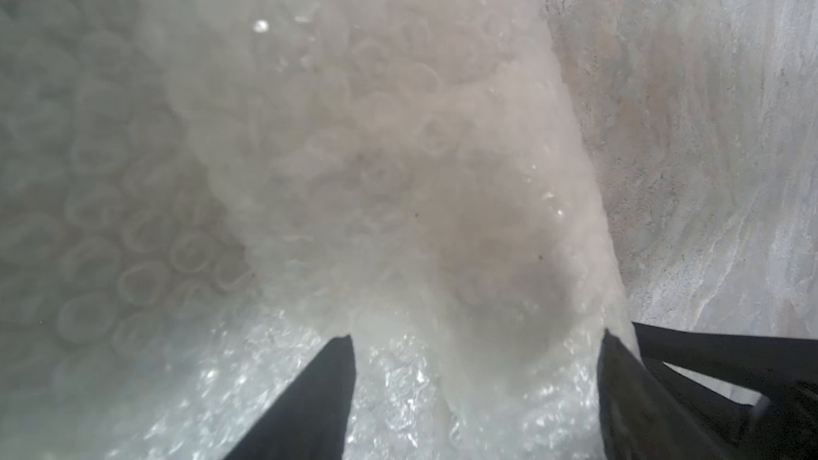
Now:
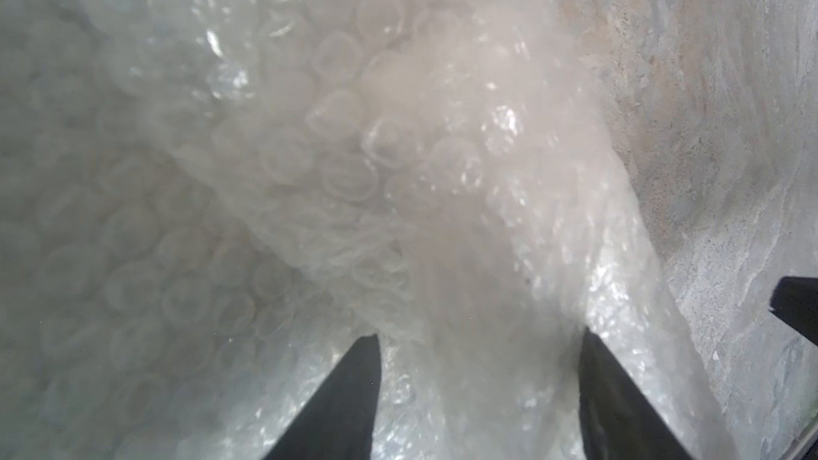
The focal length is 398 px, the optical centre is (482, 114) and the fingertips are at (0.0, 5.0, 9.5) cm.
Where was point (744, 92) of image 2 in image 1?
[707, 129]
